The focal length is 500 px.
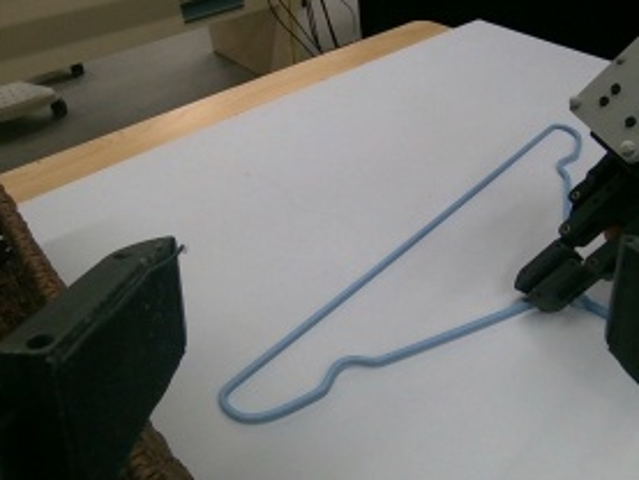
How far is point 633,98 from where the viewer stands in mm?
225

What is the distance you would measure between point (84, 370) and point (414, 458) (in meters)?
0.217

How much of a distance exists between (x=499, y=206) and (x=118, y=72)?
6.396ft

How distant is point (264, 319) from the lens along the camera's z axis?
31.6 cm

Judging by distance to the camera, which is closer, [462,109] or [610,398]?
[610,398]

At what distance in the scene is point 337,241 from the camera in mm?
366

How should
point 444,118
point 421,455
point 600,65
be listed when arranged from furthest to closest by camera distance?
point 600,65, point 444,118, point 421,455

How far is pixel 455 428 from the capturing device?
0.842ft

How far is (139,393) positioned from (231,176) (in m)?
0.363

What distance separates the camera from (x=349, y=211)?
390mm

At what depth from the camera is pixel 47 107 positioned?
70.58 inches

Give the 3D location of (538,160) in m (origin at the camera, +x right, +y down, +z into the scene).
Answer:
(0.192, -0.070, 0.426)

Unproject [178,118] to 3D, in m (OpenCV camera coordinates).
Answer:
(-0.152, -0.132, 0.550)

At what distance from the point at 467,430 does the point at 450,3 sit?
118.3cm

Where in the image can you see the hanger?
(397, 259)

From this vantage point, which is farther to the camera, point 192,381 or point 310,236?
point 310,236

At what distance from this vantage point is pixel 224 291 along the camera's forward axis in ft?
1.100

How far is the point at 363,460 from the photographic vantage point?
0.248m
